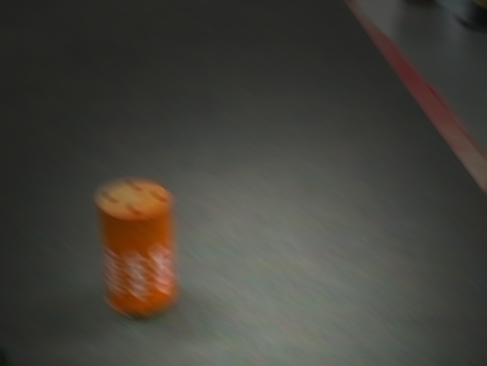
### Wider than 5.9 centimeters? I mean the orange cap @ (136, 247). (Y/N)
N

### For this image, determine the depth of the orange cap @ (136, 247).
It's about 39.9 centimeters away.

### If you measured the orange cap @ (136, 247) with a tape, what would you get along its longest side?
I'd put the orange cap @ (136, 247) at 8.7 centimeters.

